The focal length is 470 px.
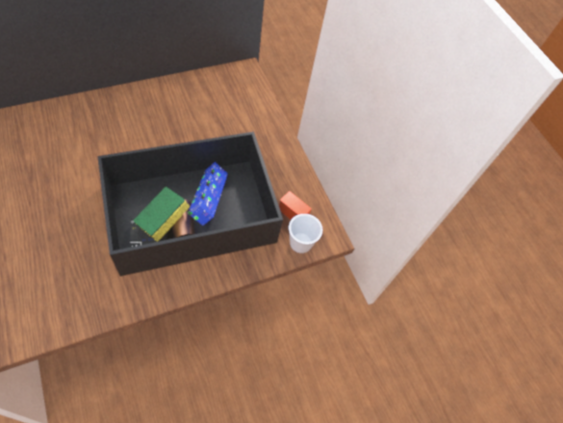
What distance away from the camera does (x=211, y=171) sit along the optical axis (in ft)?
3.810

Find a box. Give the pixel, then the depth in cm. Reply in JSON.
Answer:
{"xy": [208, 194], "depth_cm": 109.4}

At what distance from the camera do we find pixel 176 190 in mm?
1207

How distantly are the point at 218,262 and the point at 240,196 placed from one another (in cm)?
19.3

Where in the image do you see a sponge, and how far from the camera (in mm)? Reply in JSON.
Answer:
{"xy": [161, 213], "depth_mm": 1065}

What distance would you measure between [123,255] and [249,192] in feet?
1.224

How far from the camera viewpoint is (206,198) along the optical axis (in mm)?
1079

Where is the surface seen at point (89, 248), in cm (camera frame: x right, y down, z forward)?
(-45.3, 8.6, 110.5)

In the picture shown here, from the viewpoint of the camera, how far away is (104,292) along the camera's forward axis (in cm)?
105.6

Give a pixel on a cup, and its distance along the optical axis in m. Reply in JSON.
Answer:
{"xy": [304, 232], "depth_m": 1.180}

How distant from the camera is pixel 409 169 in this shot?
127.7 cm

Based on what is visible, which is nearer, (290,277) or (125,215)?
(125,215)

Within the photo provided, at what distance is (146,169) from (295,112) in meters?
1.189

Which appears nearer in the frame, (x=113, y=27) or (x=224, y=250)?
(x=224, y=250)

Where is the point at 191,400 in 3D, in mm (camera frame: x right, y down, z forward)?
(-298, 622, 1550)

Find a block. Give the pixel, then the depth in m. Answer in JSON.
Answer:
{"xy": [293, 206], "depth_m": 1.170}

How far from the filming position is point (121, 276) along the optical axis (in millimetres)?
1079

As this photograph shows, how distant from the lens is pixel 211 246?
107.7 centimetres

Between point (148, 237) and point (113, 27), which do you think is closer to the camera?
point (148, 237)

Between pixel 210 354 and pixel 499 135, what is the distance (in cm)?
116.4

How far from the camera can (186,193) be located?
1.206 meters
